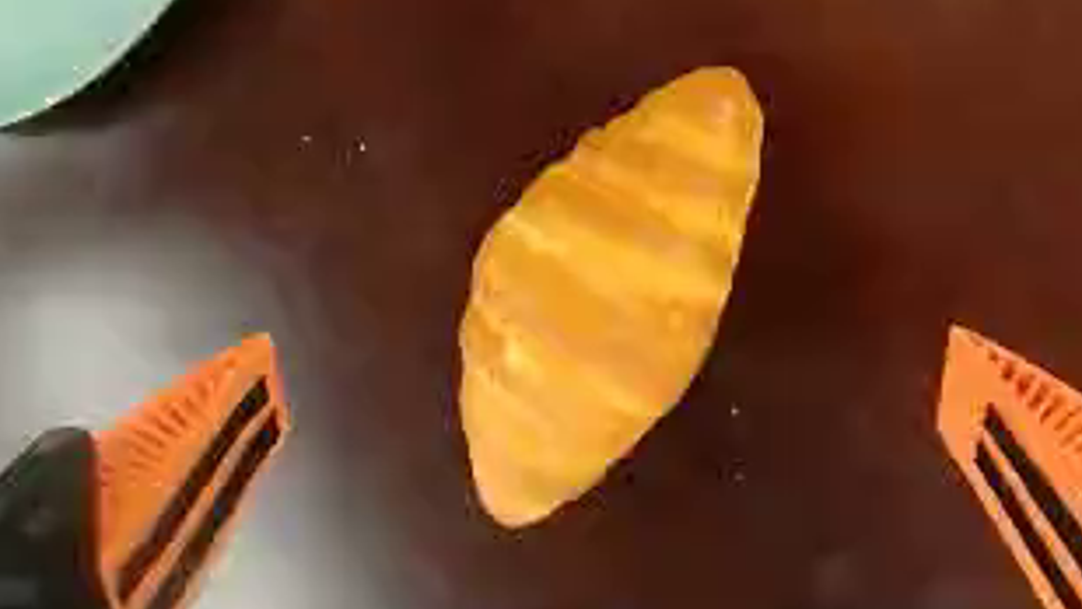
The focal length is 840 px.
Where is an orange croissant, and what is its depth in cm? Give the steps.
Position in the image: (604, 274)
Endpoints: (466, 431), (761, 136)
Size in the image = sqrt((761 - 466)^2 + (431 - 136)^2) = 417 px
Physical size ≈ 11.3 cm
Depth = focal length * physical size / size in the image = 840 * 11.3 / 417 = 22.8 cm
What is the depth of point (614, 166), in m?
0.215
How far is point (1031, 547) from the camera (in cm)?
14.4
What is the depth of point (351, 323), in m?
0.267
